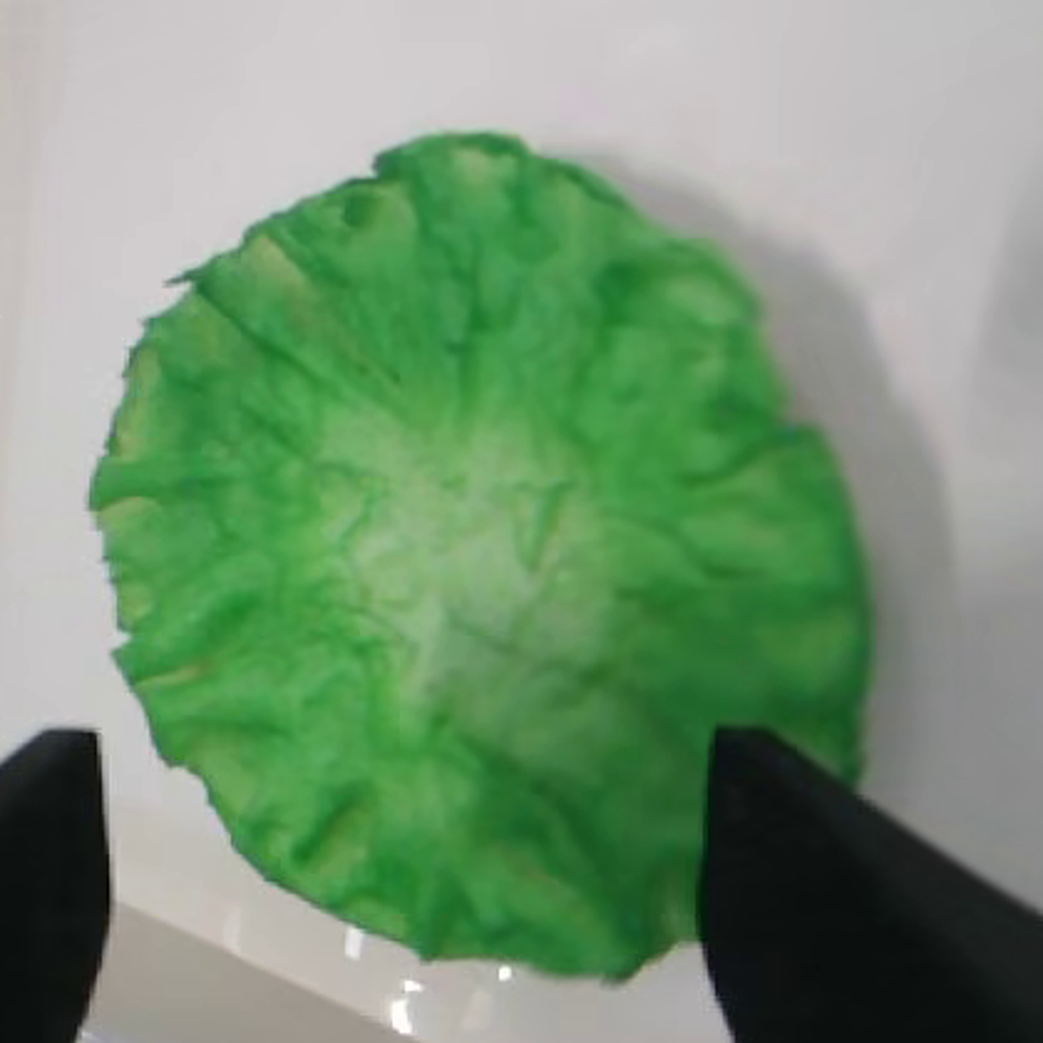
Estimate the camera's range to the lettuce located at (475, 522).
Roughly 17.2 centimetres.
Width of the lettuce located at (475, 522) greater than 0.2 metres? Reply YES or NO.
NO
